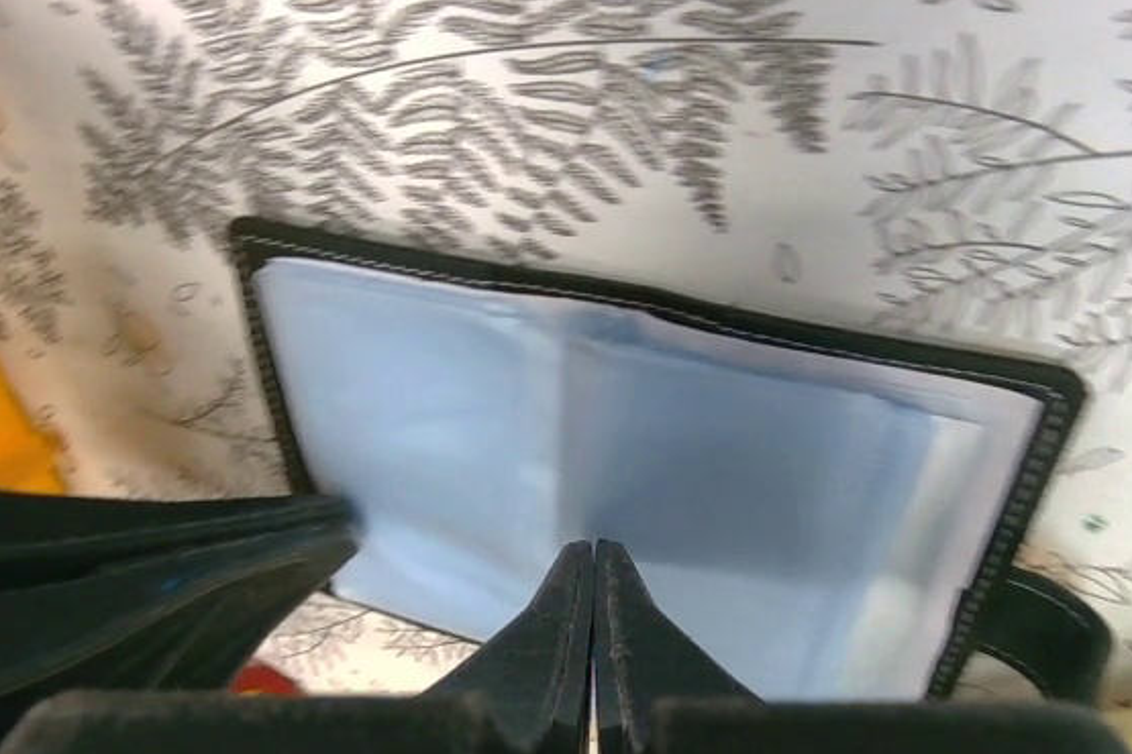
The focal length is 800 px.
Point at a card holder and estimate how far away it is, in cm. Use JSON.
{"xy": [820, 490], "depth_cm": 14.5}
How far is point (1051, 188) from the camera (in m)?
0.11
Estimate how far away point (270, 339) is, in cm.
17.2
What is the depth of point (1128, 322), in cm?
12.0
